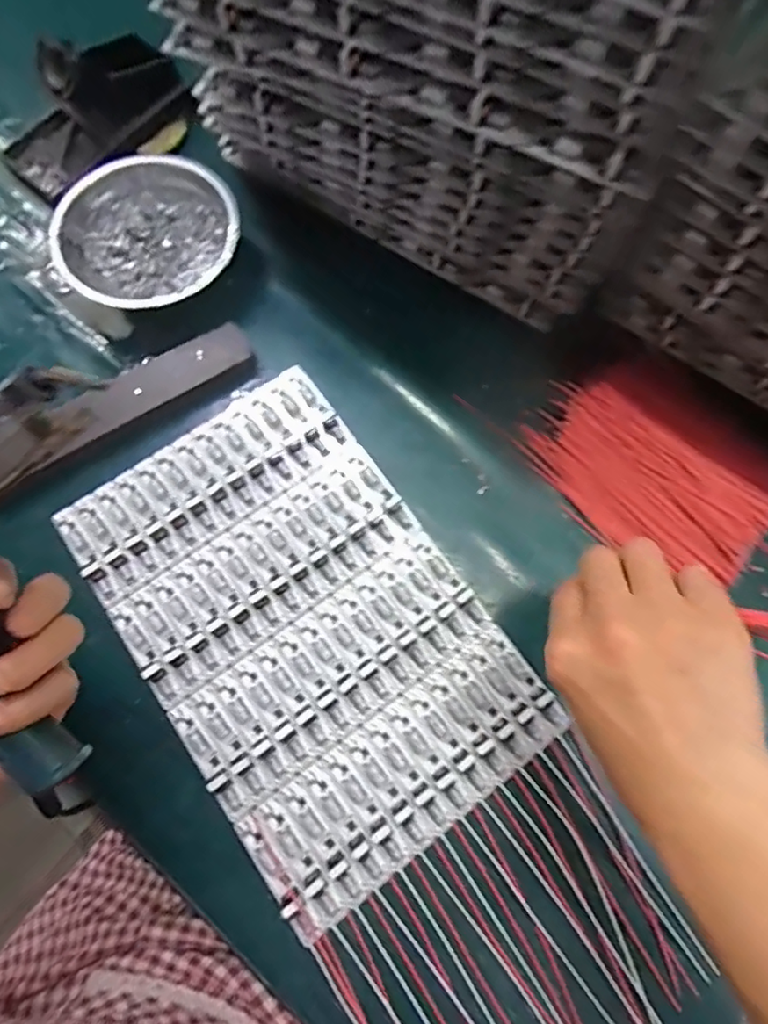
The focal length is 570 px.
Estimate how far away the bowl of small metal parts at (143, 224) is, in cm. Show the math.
Endpoints: (48, 232), (240, 232)
Real span ≈ 13.7 cm
Span in pixels = 240 - 48 = 192 px
Distance from the camera = focal length · real span / span in pixels = 570 · 13.7 / 192 = 40.7 cm
